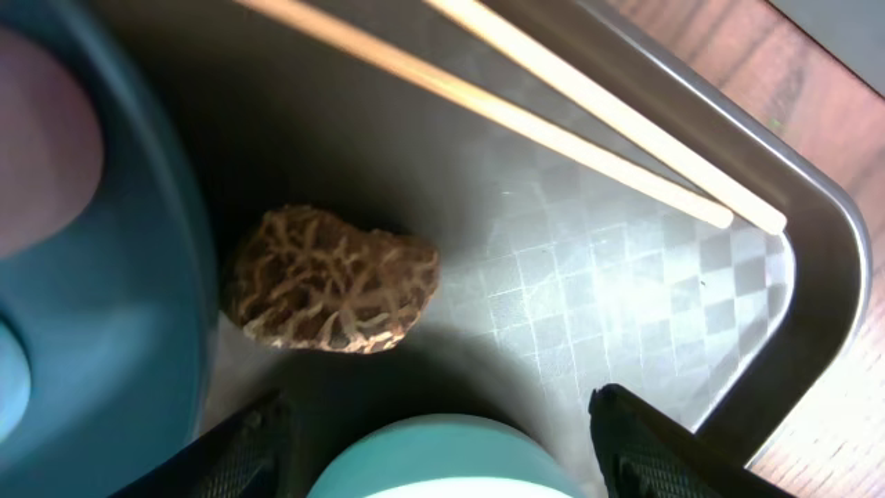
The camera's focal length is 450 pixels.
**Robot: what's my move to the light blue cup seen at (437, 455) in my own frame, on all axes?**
left by 0.1 in, then down by 1.4 in, then forward by 0.6 in

